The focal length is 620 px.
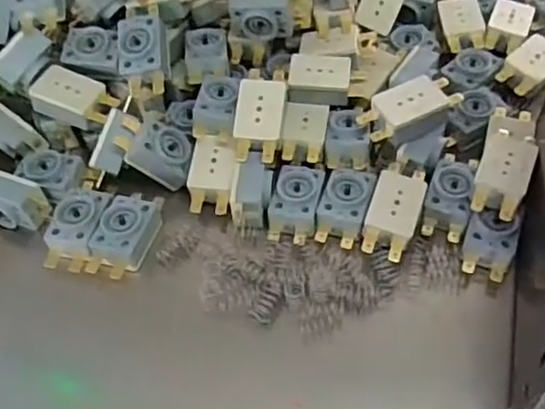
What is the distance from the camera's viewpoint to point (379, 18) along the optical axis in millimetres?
430

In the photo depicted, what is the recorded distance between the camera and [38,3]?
0.382 metres

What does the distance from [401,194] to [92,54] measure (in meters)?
0.212

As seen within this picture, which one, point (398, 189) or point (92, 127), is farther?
point (92, 127)

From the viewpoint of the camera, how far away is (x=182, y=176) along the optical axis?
0.372 m

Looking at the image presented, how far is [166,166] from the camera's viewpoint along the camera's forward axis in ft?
1.210

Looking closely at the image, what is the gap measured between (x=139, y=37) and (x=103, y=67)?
33 mm

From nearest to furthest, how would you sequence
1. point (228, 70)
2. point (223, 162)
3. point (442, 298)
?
1. point (442, 298)
2. point (223, 162)
3. point (228, 70)

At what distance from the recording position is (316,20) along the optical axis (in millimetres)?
414

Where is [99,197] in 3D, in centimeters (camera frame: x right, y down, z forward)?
(-10.0, -0.4, 36.3)

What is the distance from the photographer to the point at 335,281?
0.331m

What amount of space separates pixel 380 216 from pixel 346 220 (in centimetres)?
1.9

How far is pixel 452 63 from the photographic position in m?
0.410

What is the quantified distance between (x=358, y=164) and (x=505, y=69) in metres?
0.123

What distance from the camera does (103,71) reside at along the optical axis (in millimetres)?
394

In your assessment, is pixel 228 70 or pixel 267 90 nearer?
pixel 267 90

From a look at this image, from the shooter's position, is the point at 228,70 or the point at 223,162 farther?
the point at 228,70

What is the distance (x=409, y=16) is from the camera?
45.2cm

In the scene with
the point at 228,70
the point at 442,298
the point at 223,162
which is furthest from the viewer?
the point at 228,70

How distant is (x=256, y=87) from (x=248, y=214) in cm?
7.5

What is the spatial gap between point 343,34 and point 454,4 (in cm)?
9.3

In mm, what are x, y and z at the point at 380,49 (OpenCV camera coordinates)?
(72, -103, 412)

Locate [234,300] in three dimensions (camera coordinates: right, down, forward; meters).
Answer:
(-0.020, 0.050, 0.328)
